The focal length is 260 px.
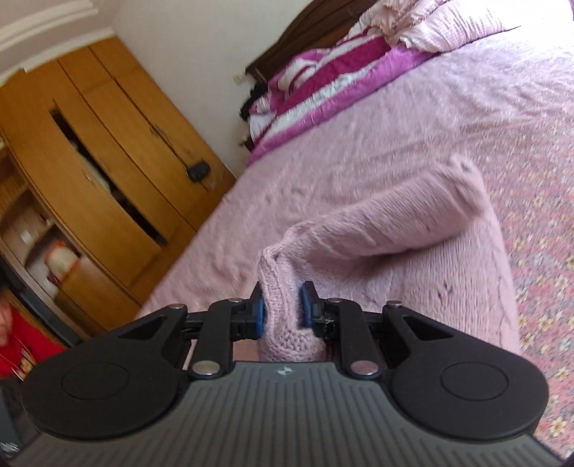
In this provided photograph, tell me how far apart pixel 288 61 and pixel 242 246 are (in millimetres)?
1788

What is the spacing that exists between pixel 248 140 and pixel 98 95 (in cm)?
150.4

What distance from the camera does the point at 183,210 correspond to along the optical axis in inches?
88.08

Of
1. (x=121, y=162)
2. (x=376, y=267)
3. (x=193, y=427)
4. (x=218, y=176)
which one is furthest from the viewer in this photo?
(x=218, y=176)

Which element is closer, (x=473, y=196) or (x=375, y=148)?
(x=473, y=196)

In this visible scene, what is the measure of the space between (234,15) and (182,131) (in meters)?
1.24

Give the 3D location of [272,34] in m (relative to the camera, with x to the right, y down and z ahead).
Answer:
(-0.114, -1.478, 1.702)

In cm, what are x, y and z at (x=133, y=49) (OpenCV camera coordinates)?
(-164.5, -187.5, 205.1)

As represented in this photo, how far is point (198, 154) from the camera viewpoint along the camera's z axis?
8.246ft

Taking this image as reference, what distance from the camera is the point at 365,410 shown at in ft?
0.14

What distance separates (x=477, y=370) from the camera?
0.149 feet

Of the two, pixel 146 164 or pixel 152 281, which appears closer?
pixel 152 281

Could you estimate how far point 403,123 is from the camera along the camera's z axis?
0.50m

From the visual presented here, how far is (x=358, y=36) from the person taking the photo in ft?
4.31

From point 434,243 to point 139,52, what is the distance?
3115mm

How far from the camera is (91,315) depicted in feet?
5.19

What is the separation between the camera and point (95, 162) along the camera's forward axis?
64.65 inches

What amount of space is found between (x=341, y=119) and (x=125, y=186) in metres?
1.75

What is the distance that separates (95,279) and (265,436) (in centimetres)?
215.4

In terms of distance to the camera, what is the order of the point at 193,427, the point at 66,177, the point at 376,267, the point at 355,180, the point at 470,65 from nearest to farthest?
1. the point at 193,427
2. the point at 376,267
3. the point at 355,180
4. the point at 470,65
5. the point at 66,177

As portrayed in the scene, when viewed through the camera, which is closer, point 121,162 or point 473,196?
point 473,196

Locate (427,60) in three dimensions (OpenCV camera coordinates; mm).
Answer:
(554, -648, 803)

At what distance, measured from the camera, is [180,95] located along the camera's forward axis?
2327 millimetres
